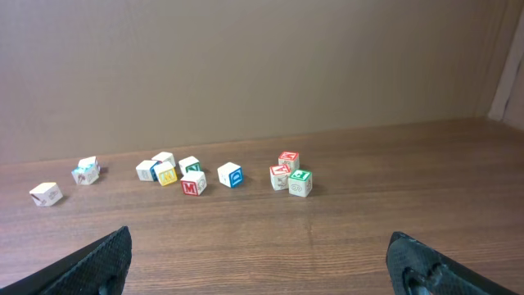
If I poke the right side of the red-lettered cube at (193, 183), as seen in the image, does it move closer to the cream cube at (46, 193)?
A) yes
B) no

A)

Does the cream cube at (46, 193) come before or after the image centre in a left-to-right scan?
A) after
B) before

B)

